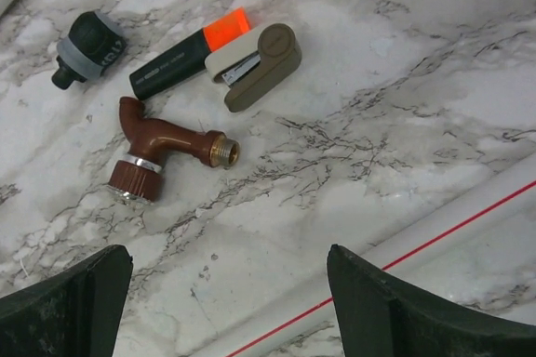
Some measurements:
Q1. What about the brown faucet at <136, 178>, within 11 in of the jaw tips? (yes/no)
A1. yes

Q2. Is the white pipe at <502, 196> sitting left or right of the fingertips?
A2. right

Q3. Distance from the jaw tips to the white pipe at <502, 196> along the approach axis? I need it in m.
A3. 0.059 m

